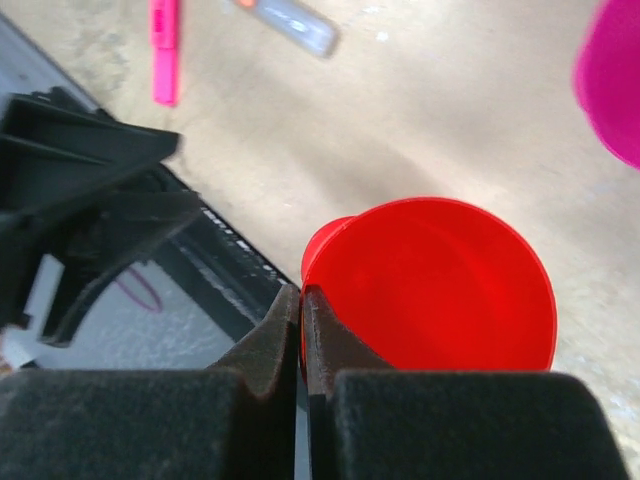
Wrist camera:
Q1. What's the distance to the point at x=325, y=211 from the camera position?
A1. Approximately 40 cm.

Q2. At what distance from the camera does the red bowl at x=434, y=285 appear?
A2. About 16 cm from the camera.

Q3. Do you think the point at x=491, y=259 or the point at x=231, y=327 is closer to the camera?
A3. Should be the point at x=491, y=259.

Q4. please estimate depth for the point at x=207, y=423
A4. 3 cm from the camera.

Q5. Say the depth of the point at x=34, y=238.
A5. Approximately 19 cm.

Q6. I want to know how far the point at x=34, y=238 is from the red bowl at x=434, y=285.
A6. It's about 18 cm.

